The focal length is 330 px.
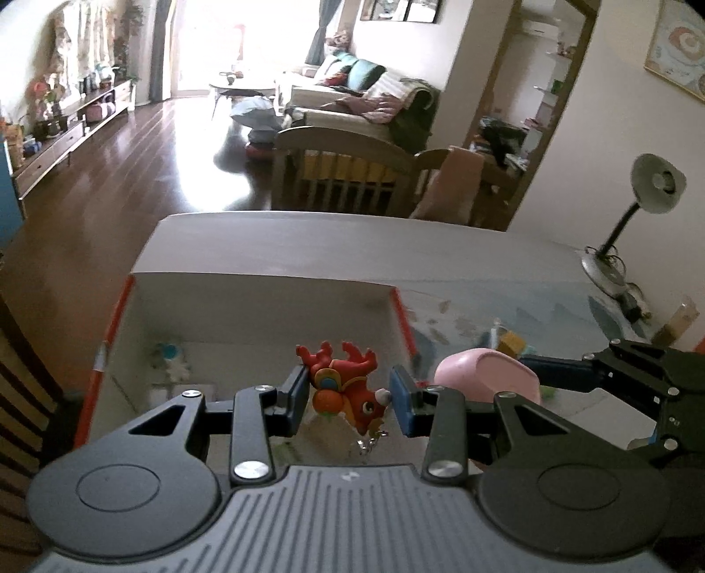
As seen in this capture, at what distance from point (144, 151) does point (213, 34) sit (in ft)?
7.702

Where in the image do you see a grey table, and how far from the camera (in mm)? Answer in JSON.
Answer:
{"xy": [352, 243], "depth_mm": 563}

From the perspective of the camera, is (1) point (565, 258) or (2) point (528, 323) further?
(1) point (565, 258)

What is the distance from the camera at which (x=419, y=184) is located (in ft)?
3.619

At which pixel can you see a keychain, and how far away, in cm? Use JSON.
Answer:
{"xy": [346, 385], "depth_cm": 14.9}

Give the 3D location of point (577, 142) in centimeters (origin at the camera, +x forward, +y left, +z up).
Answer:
(95.2, -88.7, 58.9)

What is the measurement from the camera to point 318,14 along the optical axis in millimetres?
3255

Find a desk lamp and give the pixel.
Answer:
[634, 211]

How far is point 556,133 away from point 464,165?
0.485m

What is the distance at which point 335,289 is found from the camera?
33.3cm

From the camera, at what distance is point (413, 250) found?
58.9cm

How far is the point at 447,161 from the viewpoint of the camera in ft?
3.465

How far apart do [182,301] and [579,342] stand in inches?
25.72

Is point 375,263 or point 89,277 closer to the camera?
point 375,263

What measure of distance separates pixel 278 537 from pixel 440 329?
0.445 metres

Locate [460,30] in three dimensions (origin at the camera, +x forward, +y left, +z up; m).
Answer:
(1.487, -0.699, 1.654)

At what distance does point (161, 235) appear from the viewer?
0.476 m

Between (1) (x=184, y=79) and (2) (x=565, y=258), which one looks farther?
(1) (x=184, y=79)

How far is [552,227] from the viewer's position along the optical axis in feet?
3.774

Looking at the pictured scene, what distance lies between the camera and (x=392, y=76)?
2.049 metres

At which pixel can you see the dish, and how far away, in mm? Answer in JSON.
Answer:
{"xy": [489, 375], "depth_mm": 154}
